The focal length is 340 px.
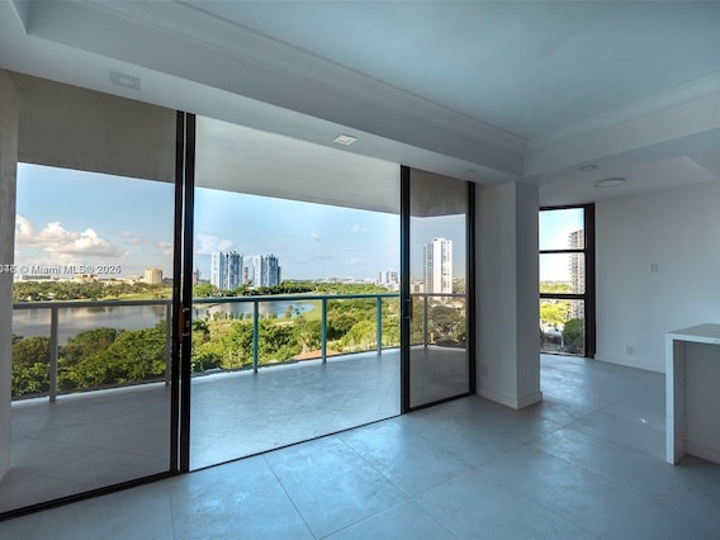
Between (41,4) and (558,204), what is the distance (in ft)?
20.2

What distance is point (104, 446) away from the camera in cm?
200

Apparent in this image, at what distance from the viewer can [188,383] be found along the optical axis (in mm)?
2200

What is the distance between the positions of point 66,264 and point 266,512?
175 centimetres

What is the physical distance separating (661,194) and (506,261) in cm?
317

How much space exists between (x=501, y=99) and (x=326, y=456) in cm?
288

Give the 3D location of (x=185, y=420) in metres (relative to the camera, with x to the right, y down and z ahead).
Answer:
(-1.12, 0.97, 2.20)

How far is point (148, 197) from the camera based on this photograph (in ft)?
6.86

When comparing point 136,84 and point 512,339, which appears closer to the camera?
point 136,84

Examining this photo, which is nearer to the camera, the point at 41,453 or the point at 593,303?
the point at 41,453

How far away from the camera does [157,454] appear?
83.5 inches

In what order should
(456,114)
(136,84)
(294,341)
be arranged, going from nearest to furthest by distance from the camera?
(136,84), (456,114), (294,341)

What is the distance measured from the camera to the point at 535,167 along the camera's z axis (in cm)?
320

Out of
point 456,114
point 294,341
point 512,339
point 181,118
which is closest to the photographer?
point 181,118

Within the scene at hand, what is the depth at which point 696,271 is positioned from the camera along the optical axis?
4.35 m

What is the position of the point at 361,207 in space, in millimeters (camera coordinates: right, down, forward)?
(32, -1026, 5539)

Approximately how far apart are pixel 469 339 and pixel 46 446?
3.41 meters

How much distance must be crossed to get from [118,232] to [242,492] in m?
1.70

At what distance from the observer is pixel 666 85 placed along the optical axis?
7.34ft

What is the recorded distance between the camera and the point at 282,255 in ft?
18.5

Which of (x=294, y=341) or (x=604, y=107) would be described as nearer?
(x=604, y=107)

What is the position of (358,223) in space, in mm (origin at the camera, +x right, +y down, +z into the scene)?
(-33, -837, 6122)

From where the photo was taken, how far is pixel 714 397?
2.28 meters
